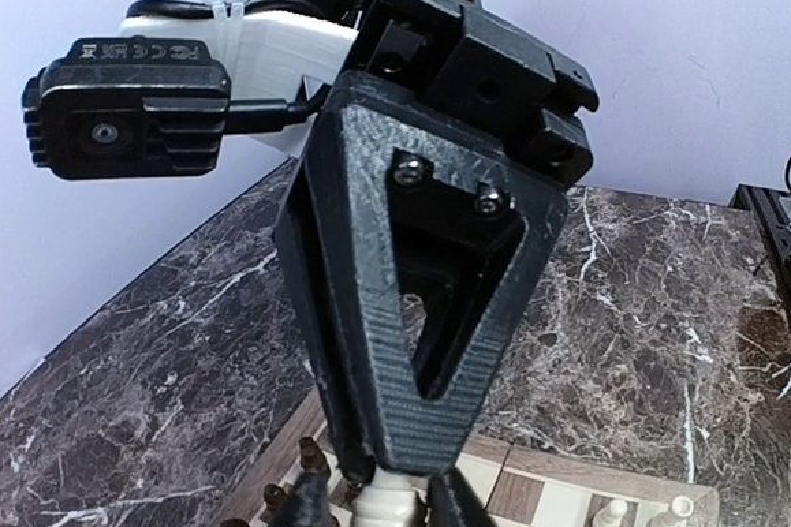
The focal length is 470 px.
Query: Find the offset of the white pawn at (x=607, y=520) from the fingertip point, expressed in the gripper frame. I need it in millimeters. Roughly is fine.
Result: right by 124 mm / down by 130 mm / forward by 57 mm
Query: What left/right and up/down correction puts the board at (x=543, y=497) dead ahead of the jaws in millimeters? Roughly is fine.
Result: right by 98 mm / down by 144 mm
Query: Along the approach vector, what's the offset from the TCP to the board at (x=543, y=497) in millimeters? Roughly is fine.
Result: approximately 89 mm
